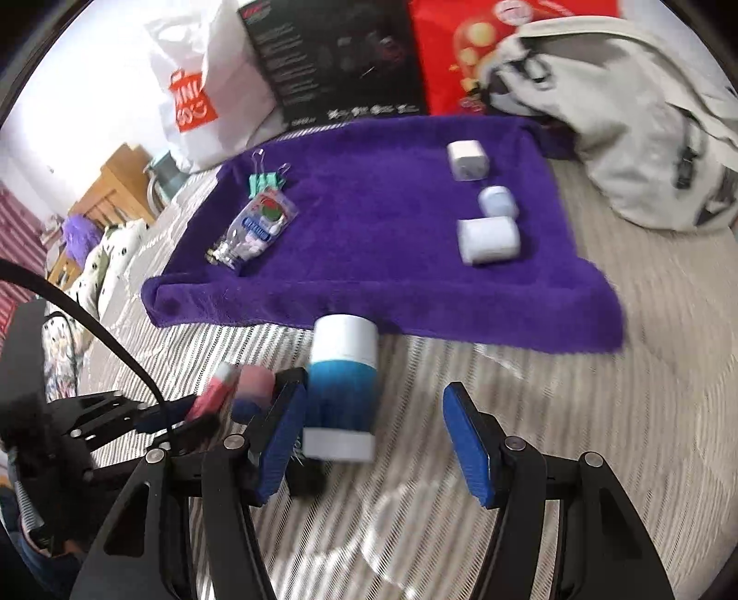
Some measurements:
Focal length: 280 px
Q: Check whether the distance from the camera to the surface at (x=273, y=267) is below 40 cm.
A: Yep
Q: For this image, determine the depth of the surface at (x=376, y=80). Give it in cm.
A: 26.0
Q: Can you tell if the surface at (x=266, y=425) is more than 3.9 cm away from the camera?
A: Yep
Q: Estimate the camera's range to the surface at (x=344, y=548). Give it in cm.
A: 11.7
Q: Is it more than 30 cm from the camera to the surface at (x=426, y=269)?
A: Nope
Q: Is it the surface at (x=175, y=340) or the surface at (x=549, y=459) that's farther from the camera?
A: surface at (x=175, y=340)
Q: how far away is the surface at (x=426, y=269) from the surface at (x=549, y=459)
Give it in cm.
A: 14.1
